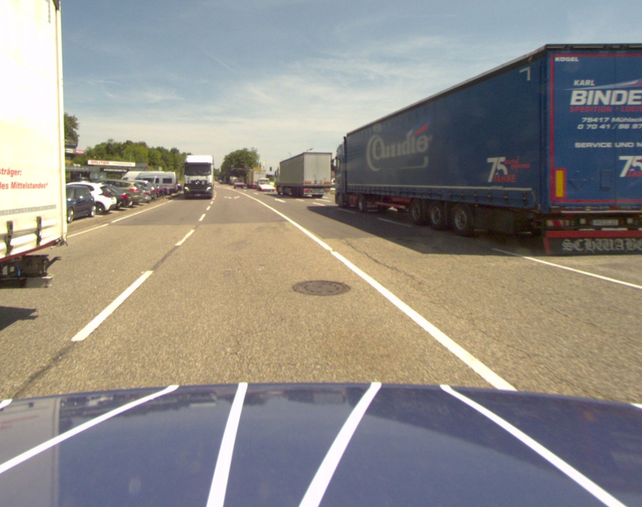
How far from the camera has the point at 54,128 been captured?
12.7 ft

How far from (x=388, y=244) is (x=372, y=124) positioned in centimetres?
898

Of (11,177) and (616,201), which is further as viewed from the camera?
(616,201)

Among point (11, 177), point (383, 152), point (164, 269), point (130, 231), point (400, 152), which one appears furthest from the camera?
point (383, 152)

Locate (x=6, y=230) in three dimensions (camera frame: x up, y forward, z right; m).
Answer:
(0.17, 3.17, -2.91)

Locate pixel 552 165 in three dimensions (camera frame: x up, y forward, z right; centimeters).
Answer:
(167, 802, 410)

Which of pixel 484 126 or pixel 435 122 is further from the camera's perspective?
pixel 435 122

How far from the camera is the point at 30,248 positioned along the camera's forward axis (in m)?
3.55

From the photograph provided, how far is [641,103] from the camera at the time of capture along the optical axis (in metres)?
7.66

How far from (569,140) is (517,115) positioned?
142cm

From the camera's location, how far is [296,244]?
986cm

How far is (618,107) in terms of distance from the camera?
7.56 meters

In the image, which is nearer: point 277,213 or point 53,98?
point 53,98

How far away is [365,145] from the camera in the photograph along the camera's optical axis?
17986 millimetres

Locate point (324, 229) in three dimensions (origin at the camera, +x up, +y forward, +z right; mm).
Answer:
(747, 12396, 13)

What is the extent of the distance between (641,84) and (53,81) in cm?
931

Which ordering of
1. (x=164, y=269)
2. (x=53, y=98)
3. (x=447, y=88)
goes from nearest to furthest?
(x=53, y=98), (x=164, y=269), (x=447, y=88)

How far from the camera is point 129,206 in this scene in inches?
801

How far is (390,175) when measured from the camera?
1542 centimetres

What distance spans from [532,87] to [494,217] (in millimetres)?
2910

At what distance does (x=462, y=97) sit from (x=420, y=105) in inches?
94.2

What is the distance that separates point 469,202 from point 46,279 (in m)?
10.00

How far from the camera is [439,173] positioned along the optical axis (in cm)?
1195
